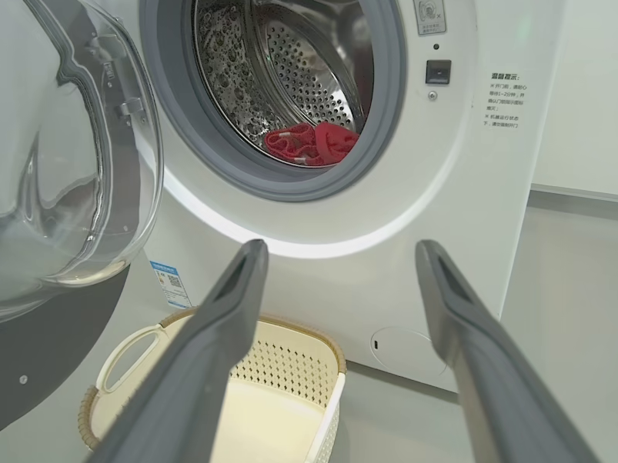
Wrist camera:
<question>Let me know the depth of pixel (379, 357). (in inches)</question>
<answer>Approximately 21.6 inches</answer>
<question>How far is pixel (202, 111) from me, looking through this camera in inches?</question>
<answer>Approximately 21.0 inches</answer>
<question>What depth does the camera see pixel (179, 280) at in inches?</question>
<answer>Approximately 26.0 inches</answer>
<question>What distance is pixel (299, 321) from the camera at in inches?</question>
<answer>Approximately 22.6 inches</answer>
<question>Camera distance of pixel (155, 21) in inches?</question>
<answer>Approximately 17.3 inches</answer>
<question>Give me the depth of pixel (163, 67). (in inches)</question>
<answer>Approximately 18.5 inches</answer>
